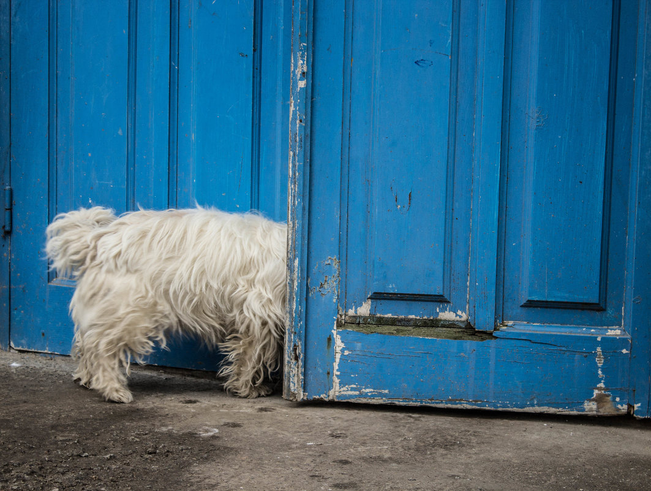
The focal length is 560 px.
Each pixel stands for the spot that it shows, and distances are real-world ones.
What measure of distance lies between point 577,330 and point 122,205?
7.24ft

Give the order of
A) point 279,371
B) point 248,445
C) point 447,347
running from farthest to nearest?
point 279,371 → point 447,347 → point 248,445

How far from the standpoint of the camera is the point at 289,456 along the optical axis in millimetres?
1741

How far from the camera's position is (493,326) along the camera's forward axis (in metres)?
2.15

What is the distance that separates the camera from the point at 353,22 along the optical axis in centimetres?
219

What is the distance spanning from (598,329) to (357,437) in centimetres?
99

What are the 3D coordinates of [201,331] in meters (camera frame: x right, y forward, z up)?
(-0.54, 2.40, -0.37)

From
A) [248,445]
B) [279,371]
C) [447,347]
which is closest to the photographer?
[248,445]

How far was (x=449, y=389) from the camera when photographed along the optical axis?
217 centimetres

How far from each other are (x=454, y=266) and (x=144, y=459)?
4.23ft

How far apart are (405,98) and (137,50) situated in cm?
148

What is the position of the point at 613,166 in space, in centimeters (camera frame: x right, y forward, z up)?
(108, 209, 30)

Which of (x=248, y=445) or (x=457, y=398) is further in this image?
(x=457, y=398)

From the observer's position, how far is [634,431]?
6.75 ft

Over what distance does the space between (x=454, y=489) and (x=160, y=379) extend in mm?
1665

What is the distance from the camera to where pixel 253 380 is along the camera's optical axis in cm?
246

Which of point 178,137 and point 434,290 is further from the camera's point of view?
point 178,137

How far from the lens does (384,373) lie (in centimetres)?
220

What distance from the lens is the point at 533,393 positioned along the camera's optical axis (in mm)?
2127

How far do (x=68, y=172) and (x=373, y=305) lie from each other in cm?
185

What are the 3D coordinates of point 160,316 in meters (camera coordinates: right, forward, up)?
(-0.69, 2.34, -0.30)

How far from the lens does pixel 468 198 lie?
2160mm

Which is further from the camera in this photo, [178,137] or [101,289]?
[178,137]
